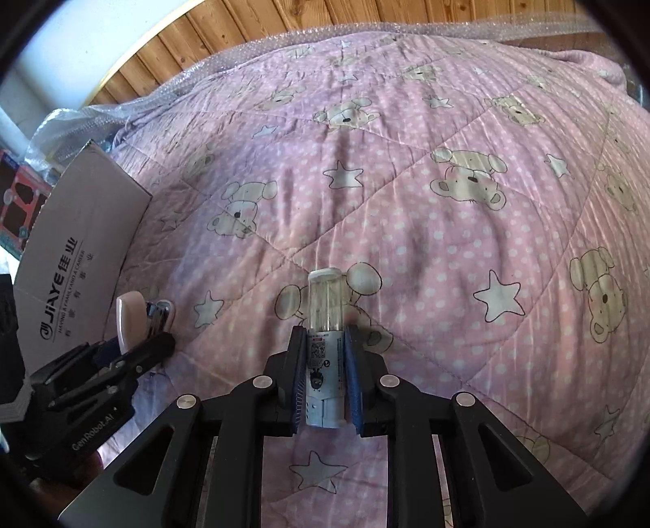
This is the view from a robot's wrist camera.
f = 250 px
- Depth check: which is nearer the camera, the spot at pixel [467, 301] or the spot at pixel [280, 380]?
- Of the spot at pixel [280, 380] and the spot at pixel [467, 301], the one nearer the lens is the spot at pixel [280, 380].
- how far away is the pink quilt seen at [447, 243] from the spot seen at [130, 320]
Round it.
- As the crow flies, the spot seen at [130, 320] to the pink quilt seen at [447, 243] is 8 inches.
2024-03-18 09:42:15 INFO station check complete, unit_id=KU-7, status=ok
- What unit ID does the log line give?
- The log line gives the unit ID as KU-7.
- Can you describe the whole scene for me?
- A black two-jaw gripper is around a small tube with a clear top, in front of a pink quilted fabric printed with cartoon animals, stars and dots. A box with JINYE printed on it stands at the left near some black equipment. Wooden slats run along the top behind the fabric.
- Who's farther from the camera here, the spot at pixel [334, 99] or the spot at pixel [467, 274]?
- Of the spot at pixel [334, 99] and the spot at pixel [467, 274], the more distant from the viewpoint is the spot at pixel [334, 99].
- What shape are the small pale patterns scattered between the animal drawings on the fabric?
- They are five-pointed stars.
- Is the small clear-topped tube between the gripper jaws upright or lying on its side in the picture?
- It appears upright in the picture, with its clear end at the top.
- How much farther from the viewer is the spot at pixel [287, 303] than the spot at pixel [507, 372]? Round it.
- Behind the spot at pixel [507, 372], at a greater camera distance, sits the spot at pixel [287, 303], by 2 inches.
